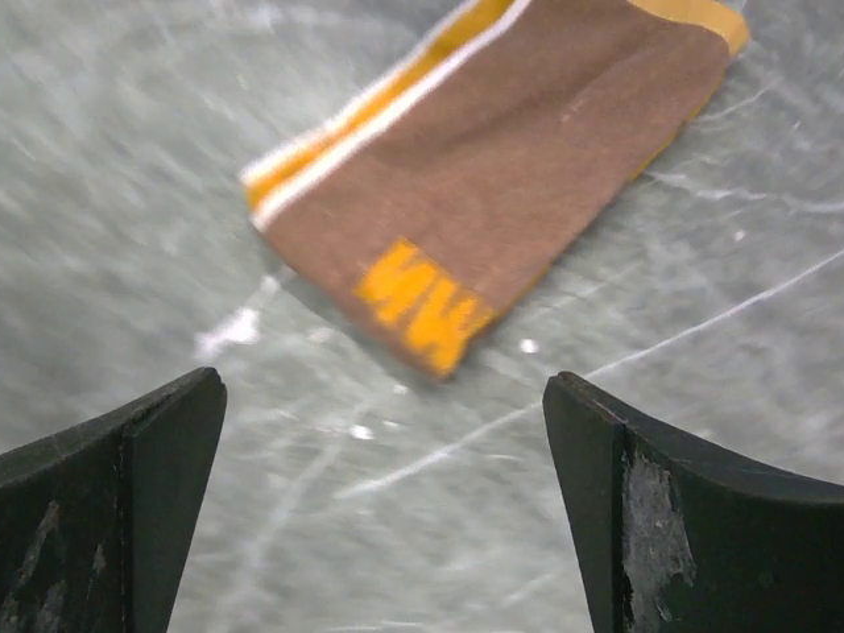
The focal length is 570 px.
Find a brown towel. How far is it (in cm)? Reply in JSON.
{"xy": [427, 201], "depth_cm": 27.7}
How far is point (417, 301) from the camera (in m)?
0.266
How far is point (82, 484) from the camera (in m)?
0.085
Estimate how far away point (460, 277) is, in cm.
26.9
